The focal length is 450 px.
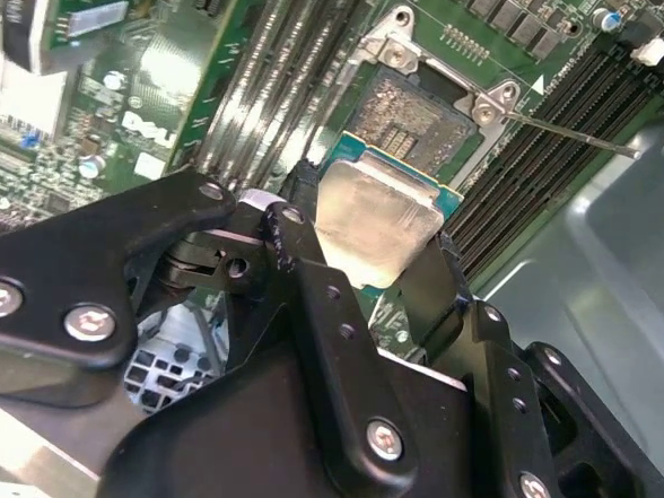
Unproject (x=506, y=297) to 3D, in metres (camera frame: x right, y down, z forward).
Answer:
(0.092, 0.026, 0.236)

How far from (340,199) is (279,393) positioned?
82 millimetres

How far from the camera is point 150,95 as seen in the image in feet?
0.644

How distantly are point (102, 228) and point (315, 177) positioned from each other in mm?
74

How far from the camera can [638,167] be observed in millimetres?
197

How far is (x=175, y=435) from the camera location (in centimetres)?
5.6

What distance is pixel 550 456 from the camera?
0.076 meters

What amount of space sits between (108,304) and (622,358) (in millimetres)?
174

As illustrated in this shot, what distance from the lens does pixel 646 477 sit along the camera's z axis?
0.274 ft

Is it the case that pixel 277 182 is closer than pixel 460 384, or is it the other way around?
pixel 460 384

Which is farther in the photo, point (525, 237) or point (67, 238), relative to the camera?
point (525, 237)

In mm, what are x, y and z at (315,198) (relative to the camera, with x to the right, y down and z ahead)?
(-5, -15, 131)

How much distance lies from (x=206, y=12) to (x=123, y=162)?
3.22 inches

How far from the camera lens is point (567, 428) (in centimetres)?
9.7

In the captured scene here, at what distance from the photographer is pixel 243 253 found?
0.105m

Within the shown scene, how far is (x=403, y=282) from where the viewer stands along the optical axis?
0.154 metres

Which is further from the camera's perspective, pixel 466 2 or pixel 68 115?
pixel 68 115
